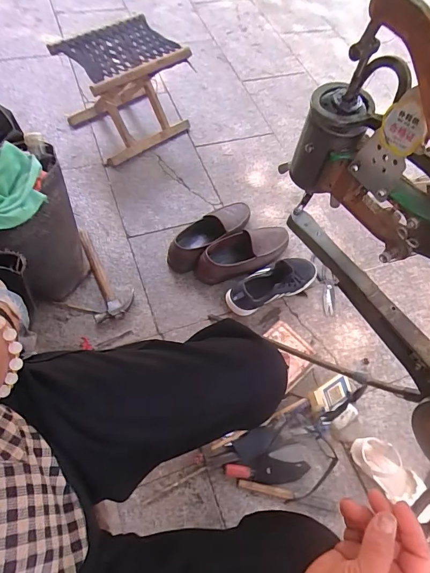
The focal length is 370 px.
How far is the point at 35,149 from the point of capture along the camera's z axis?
87.2 centimetres

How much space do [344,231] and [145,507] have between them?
884mm

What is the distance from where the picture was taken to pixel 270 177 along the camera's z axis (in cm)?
121.7

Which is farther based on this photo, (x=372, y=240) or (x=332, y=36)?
(x=332, y=36)

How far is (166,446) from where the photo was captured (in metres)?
0.40

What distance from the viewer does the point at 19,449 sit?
32.9 centimetres

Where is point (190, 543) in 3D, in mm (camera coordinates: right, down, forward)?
(-26, 271, 387)

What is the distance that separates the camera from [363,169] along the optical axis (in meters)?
0.34

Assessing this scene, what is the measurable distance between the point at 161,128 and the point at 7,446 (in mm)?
1305

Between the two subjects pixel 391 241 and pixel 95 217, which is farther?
pixel 95 217

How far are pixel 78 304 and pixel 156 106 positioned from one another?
0.90m

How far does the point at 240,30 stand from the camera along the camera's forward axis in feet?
7.20

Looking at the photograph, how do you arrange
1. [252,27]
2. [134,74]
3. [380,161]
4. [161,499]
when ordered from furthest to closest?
1. [252,27]
2. [134,74]
3. [161,499]
4. [380,161]

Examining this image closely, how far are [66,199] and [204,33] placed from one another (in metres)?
1.71

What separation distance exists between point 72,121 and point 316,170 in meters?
1.17

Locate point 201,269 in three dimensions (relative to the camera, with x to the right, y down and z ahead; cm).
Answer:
(-3.3, -4.3, 92.7)

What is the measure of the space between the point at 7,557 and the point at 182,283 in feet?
2.38

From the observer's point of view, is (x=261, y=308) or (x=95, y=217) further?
(x=95, y=217)

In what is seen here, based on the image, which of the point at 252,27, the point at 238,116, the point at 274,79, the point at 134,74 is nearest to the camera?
the point at 134,74

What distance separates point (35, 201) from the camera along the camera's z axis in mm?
750

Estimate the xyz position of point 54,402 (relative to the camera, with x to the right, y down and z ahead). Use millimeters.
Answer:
(-169, 123, 388)

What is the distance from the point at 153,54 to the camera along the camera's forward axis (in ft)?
3.98

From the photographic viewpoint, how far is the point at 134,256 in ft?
3.30
